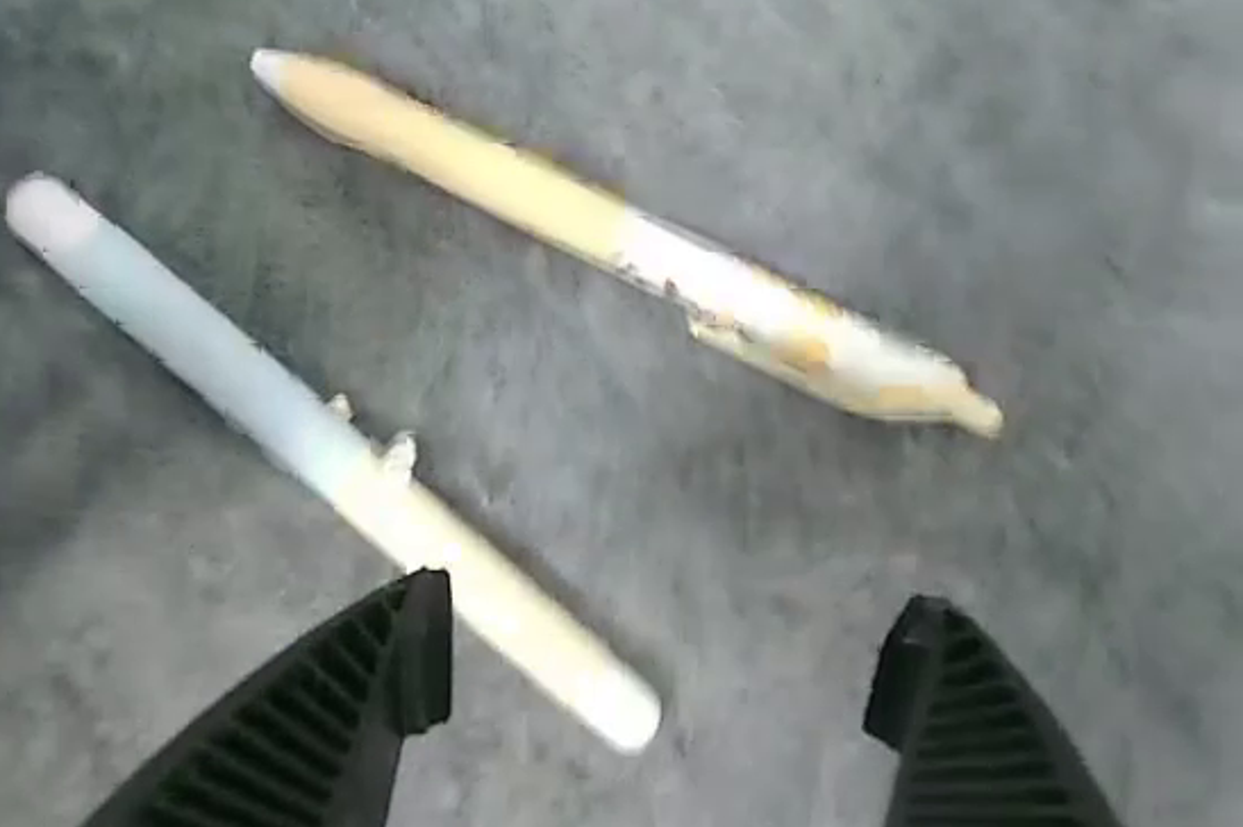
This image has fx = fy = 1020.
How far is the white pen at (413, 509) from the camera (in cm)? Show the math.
Physical span ~ 15.1 cm
Endpoints: (25, 178), (659, 719)
Span in pixels = sqrt((659 - 25)**2 + (719 - 178)**2) = 833 px
Distance = focal length * physical span / span in pixels = 1020 * 15.1 / 833 = 18.5 cm
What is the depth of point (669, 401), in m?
0.192
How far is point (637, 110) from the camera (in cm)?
19.1
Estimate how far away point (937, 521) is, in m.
0.195
